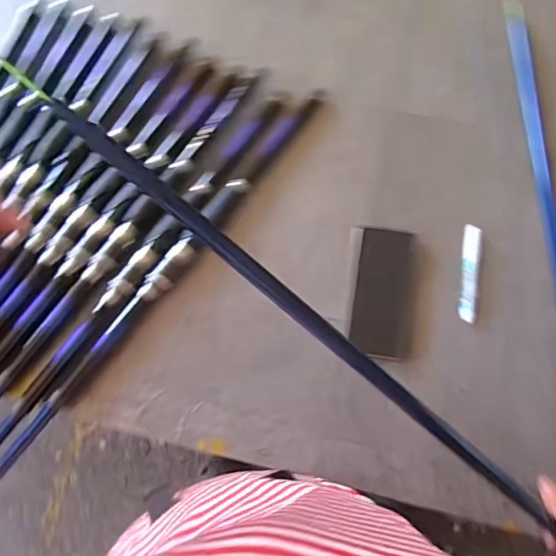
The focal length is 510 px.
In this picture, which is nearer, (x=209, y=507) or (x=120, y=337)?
(x=209, y=507)

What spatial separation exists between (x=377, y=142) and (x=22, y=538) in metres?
1.228

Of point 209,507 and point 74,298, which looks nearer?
point 209,507

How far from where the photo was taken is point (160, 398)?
58.2 cm

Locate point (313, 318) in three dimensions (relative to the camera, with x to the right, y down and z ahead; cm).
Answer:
(2.5, 2.9, 36.9)

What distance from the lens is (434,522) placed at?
21.53 inches

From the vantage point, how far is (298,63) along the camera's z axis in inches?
28.50

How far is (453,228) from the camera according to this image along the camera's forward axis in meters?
0.641

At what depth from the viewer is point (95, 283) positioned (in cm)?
61.3

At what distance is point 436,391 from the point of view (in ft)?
1.938

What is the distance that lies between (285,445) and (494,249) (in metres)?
0.344

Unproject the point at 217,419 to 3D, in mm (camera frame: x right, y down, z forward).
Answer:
(-68, 158, 580)

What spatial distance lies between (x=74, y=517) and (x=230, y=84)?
3.639ft

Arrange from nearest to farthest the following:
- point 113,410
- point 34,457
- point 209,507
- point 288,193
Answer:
point 209,507, point 113,410, point 288,193, point 34,457

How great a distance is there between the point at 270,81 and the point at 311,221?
21.0 centimetres

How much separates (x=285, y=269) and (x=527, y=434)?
12.78 inches

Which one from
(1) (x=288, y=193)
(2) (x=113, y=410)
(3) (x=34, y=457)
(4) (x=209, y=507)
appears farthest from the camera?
(3) (x=34, y=457)

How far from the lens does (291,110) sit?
0.692 m

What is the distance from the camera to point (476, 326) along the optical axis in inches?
23.97

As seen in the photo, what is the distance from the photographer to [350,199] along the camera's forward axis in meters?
0.658

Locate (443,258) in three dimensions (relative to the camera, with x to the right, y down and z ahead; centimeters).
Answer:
(19.9, -2.4, 62.5)

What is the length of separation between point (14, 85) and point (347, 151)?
1.579ft

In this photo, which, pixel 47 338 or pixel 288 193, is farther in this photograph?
pixel 288 193
